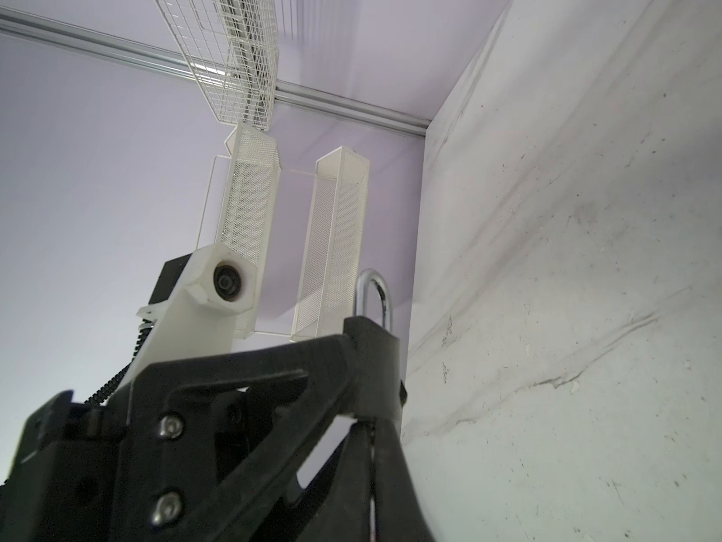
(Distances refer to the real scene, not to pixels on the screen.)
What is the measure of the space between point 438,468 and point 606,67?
457 mm

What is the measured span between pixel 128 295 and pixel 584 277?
70.0 centimetres

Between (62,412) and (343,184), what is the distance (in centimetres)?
45.2

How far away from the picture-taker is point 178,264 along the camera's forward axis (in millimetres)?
170

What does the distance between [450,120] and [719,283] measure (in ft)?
1.535

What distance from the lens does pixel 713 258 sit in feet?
0.501

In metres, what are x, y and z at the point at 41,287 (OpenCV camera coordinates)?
(-0.571, 0.026, 0.562)

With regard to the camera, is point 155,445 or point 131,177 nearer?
point 155,445

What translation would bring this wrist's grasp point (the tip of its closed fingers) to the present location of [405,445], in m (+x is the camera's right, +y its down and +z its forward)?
(0.081, 0.246, 0.462)

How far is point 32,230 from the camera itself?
0.567 metres

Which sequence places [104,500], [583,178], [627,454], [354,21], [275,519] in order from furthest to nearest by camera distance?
1. [354,21]
2. [583,178]
3. [627,454]
4. [275,519]
5. [104,500]

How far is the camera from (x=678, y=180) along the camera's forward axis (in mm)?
173

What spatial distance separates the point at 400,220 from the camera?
0.687 metres

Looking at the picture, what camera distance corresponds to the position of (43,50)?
59.4 centimetres

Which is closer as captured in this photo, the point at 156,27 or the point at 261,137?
the point at 261,137

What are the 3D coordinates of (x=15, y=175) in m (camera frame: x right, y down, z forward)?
(-0.631, -0.164, 0.571)

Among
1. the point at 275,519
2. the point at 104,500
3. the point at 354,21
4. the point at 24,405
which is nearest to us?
the point at 104,500

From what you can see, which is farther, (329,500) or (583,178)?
(583,178)

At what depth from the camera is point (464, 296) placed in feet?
1.339

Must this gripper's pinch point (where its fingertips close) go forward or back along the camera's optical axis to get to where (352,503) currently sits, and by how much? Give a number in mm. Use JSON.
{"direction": "back", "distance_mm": 31}

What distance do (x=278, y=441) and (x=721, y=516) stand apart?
0.210 meters

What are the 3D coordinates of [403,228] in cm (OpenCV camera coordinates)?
(9.7, -9.2, 68.5)

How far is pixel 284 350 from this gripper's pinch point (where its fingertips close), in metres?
0.036

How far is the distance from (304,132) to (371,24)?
0.249 metres

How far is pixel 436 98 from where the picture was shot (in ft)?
2.070

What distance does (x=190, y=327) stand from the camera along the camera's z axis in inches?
6.17

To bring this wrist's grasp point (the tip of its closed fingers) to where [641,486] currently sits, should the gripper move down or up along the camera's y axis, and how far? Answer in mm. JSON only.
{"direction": "down", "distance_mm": 69}
